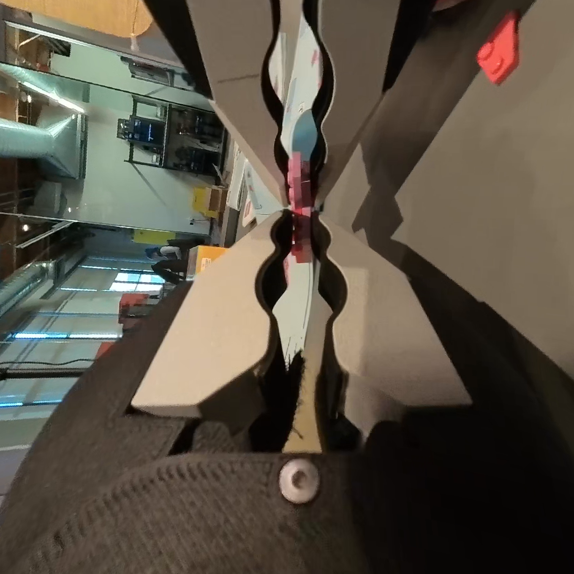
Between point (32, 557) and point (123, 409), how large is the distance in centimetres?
2.2

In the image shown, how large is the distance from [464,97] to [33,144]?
6013 mm

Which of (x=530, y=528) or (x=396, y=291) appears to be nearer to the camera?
(x=530, y=528)

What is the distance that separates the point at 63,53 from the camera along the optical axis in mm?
4325

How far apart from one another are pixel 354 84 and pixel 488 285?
0.08 m

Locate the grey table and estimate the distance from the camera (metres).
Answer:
(556, 195), 0.087 metres

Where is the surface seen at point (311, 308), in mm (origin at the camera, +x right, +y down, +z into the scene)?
(19, 12, 240)

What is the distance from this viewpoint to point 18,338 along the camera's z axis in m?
4.93

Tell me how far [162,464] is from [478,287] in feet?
0.34

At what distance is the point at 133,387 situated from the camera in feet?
0.23

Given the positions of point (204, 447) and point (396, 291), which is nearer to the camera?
point (204, 447)

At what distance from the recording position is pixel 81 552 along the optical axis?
0.161 ft

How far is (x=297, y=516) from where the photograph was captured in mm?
51

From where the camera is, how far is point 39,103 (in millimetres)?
4706

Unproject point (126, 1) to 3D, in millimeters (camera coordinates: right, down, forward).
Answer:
(-208, -377, 415)

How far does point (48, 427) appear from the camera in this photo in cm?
6.7

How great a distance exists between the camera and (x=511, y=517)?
49mm
